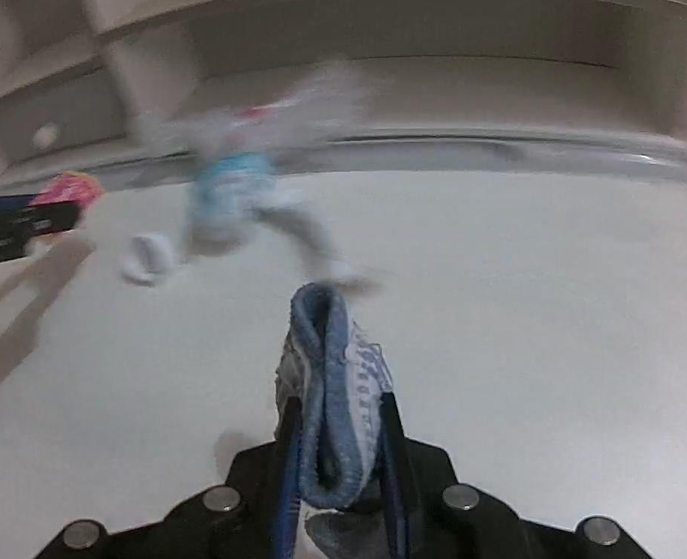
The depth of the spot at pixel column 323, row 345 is 5 in.
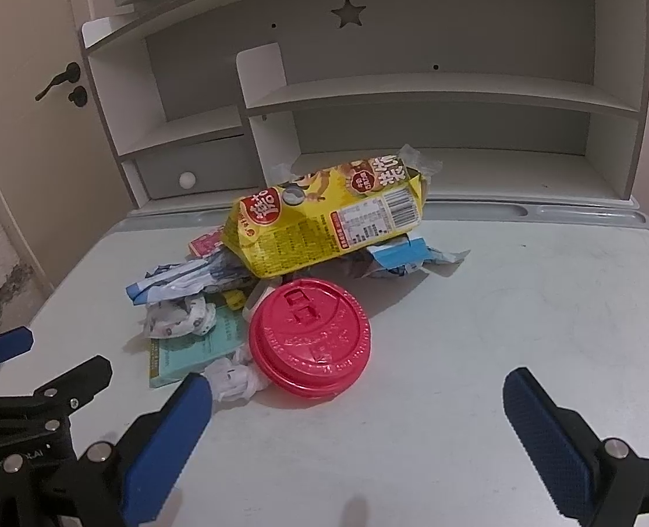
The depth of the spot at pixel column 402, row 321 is 11 in.
